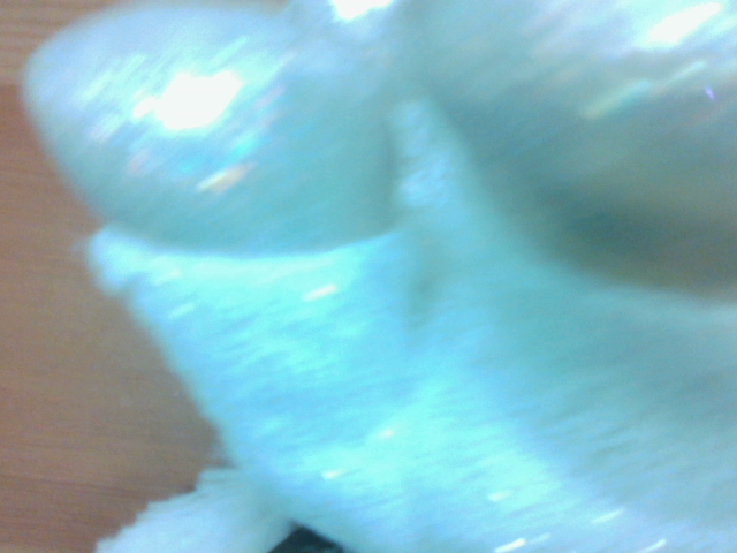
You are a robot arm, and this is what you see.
Q1. Estimate the camera's range to the surface at [167, 401]. A rough figure will do.
A1. 0.12 metres

Q2. distance camera the surface at [71, 462]
A rough figure will do.
A2. 0.12 metres

Q3. Determine the distance from the surface at [167, 401] to the surface at [71, 462]. A rough figure will do.
A3. 0.02 metres

Q4. What's the camera's distance to the surface at [2, 53]? A rough figure will do.
A4. 0.13 metres

Q5. What is the distance between the camera and the surface at [93, 515]? A rough figure will do.
A5. 0.12 metres

Q6. How far off is the surface at [61, 505] from whoever took this picture? A rough figure will do.
A6. 0.12 metres

